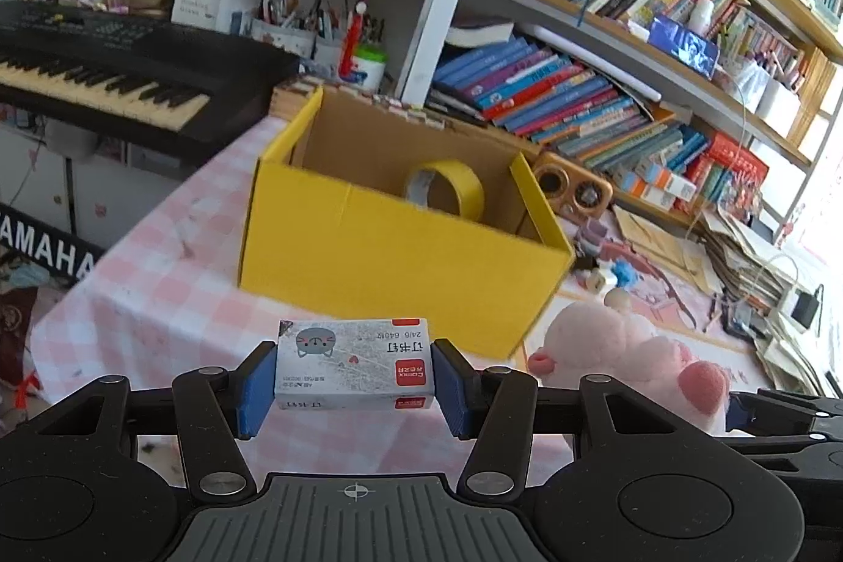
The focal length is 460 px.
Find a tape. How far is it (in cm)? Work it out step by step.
Position in the image: (453, 175)
Endpoints: (410, 175), (484, 196)
Size in pixels = √((484 − 410)² + (196 − 175)²) = 77 px
Physical size ≈ 8.0 cm
Distance from the camera = focal length × physical size ÷ size in pixels = 460 × 8.0 ÷ 77 = 47.8 cm
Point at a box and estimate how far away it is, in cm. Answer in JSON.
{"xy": [334, 240], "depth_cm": 32.1}
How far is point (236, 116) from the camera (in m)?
0.597
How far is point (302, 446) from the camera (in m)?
0.344
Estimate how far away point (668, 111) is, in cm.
76.3
